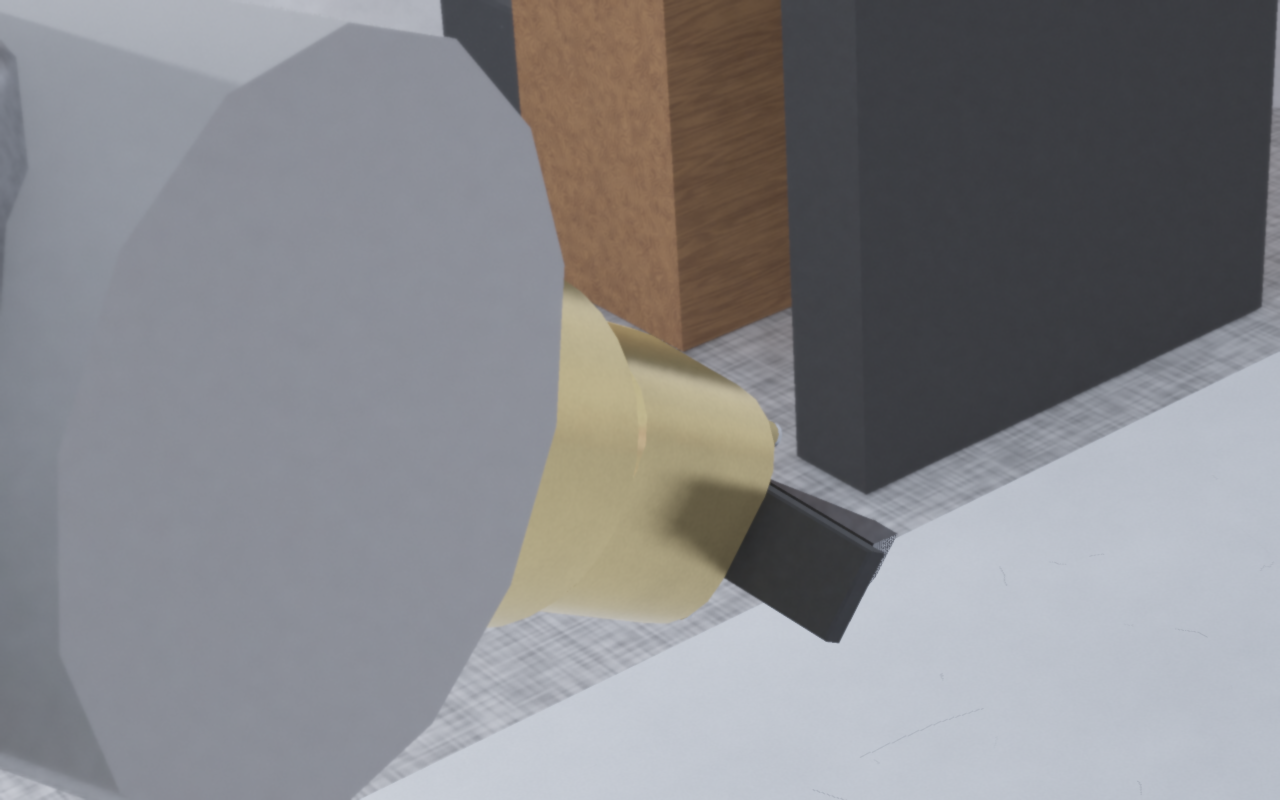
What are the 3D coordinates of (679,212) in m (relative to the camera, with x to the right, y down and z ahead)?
(0.033, -0.159, 2.434)

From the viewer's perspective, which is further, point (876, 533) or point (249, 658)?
point (876, 533)

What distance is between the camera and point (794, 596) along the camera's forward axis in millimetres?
501

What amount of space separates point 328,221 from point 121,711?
0.062m

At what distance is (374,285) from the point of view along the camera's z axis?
34.8cm

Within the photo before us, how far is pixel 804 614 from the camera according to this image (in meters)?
0.500

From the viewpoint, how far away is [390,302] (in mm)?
352

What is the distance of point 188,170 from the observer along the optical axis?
313 millimetres

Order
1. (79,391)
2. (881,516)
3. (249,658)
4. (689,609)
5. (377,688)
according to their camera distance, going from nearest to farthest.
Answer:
1. (79,391)
2. (249,658)
3. (377,688)
4. (689,609)
5. (881,516)

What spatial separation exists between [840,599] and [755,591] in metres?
0.017

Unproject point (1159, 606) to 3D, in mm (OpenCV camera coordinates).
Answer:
(137, 55, 759)

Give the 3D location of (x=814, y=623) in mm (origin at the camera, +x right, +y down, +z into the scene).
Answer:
(30, 39, 499)

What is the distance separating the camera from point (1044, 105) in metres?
2.234

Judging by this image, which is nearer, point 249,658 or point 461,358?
point 249,658

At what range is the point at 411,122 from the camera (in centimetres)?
34.8

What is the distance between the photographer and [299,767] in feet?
1.167

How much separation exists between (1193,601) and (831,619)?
287 mm

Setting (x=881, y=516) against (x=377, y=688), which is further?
(x=881, y=516)

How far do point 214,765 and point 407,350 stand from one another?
5.7cm

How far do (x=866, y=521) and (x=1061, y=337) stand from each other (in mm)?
1828

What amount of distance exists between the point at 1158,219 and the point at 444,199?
2069 mm

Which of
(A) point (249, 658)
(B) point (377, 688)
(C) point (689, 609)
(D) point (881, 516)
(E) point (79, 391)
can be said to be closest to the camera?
(E) point (79, 391)

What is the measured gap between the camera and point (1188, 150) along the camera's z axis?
2365 millimetres
